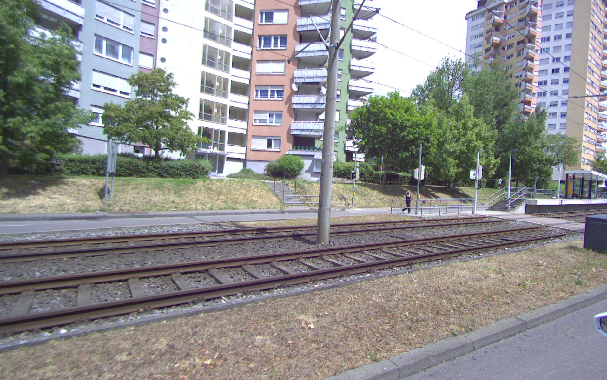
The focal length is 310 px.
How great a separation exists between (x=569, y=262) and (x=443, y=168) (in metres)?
27.3

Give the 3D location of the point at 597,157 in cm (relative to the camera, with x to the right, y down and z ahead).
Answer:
(7105, -759, 7470)

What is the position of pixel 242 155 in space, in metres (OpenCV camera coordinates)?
(-7.01, -3.83, 36.13)

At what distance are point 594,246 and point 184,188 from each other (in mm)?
18396

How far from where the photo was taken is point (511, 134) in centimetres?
5489

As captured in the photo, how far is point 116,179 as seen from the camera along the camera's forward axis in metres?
17.8

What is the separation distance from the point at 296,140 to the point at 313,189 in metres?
13.3

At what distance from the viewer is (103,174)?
18.0m

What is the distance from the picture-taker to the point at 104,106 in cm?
2167

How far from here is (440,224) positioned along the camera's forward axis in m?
13.4

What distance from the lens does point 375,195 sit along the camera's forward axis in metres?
27.6

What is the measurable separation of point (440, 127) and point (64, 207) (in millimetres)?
31696

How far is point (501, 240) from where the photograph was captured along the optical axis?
9188mm

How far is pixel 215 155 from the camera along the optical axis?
3407cm

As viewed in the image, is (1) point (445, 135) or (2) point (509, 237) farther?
(1) point (445, 135)

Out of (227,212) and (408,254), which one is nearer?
(408,254)

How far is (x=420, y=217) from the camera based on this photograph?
15303 mm

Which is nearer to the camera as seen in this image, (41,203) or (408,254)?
(408,254)

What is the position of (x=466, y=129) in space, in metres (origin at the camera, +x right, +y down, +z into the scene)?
(18.52, -6.56, 35.26)

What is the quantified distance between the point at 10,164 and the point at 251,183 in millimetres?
13958

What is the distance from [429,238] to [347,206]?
13.5 metres

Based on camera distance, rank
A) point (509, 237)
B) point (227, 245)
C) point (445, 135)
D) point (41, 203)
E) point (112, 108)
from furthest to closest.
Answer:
point (445, 135)
point (112, 108)
point (41, 203)
point (509, 237)
point (227, 245)

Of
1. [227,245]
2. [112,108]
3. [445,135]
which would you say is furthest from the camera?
[445,135]
